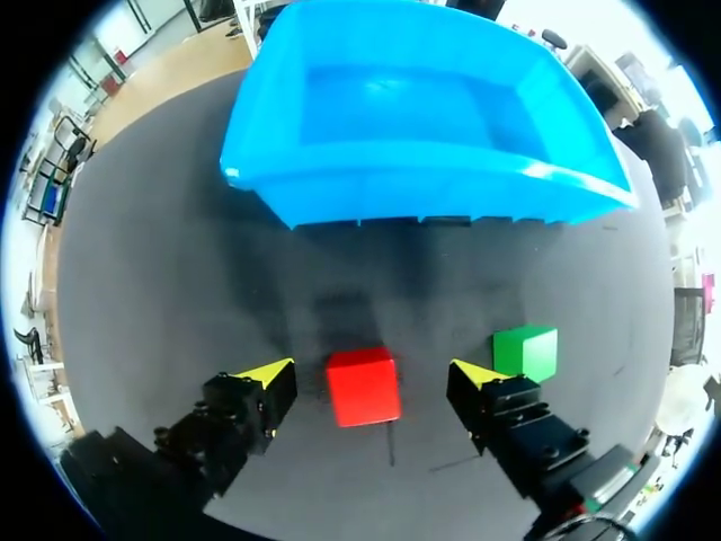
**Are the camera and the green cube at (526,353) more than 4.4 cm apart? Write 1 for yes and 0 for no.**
1

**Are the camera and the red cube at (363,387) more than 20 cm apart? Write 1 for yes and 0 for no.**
0

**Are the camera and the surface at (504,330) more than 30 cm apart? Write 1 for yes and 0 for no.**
0

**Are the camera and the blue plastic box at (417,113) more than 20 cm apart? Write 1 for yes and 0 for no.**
0

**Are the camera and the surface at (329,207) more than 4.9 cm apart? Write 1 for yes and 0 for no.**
1

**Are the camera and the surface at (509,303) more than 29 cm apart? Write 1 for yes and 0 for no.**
0

